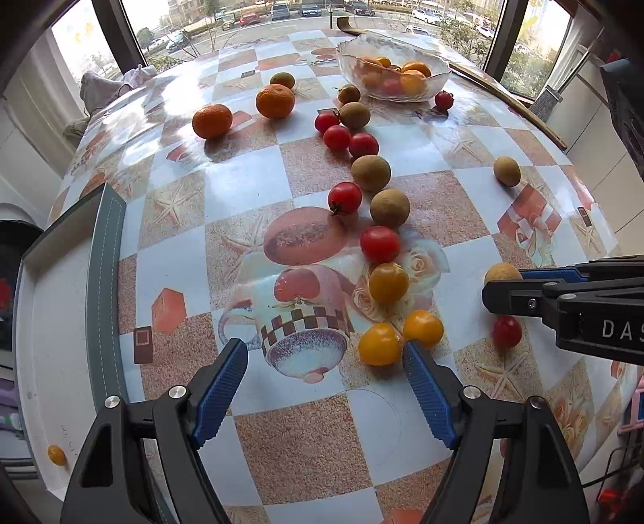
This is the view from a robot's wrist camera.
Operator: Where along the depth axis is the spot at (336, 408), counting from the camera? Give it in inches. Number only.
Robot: 4.7
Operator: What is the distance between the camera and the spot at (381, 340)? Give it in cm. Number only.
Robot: 11.7
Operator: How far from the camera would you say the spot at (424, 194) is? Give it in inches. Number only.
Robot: 6.5
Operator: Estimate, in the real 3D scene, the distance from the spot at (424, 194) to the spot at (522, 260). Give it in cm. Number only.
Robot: 9.3
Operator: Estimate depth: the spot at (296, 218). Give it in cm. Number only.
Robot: 16.0
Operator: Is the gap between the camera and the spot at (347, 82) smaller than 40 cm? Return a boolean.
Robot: True
